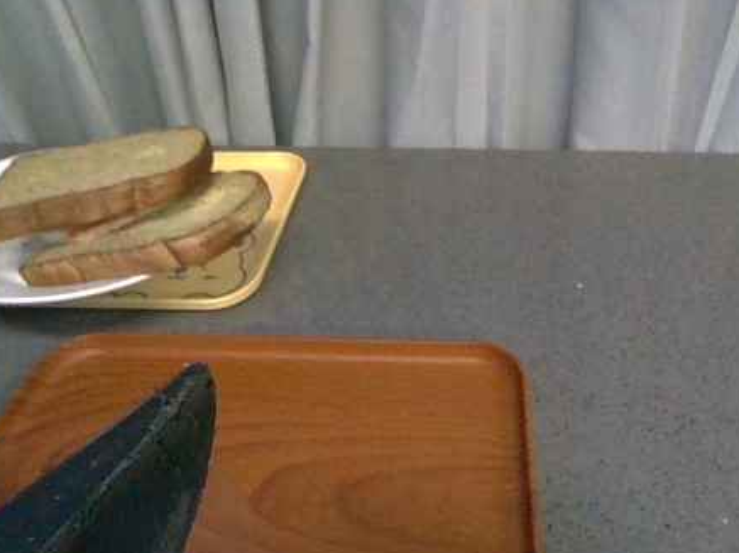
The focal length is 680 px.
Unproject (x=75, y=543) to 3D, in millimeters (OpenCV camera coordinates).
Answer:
(-29, 27, 72)

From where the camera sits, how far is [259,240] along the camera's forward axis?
0.565 meters

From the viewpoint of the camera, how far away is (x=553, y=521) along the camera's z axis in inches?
13.46

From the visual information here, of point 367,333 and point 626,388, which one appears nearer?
point 626,388

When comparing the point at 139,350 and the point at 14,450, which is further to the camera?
the point at 139,350

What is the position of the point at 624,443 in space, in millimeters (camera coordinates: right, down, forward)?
(145, 95, 376)

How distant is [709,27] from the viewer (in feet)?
1.805

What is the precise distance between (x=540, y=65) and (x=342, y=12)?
195 millimetres

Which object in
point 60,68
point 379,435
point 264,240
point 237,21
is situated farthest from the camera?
point 60,68

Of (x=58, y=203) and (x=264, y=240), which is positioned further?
(x=264, y=240)

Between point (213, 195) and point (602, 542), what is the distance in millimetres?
333

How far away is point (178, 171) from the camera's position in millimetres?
470

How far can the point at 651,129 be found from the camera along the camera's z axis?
61.8 centimetres

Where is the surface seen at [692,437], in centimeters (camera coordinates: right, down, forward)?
(18.5, 9.3, 37.5)

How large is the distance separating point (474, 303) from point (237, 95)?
34.8 cm

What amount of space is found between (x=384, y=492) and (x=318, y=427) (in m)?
0.061

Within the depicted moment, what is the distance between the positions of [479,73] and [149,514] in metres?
0.593

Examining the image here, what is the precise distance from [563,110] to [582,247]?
186 mm

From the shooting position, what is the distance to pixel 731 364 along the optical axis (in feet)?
1.370

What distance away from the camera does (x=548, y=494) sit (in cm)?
35.4

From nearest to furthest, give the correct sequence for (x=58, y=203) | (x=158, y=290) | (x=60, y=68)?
(x=58, y=203)
(x=158, y=290)
(x=60, y=68)

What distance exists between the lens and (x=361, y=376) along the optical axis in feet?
1.424

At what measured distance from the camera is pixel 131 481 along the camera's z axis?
0.081 metres
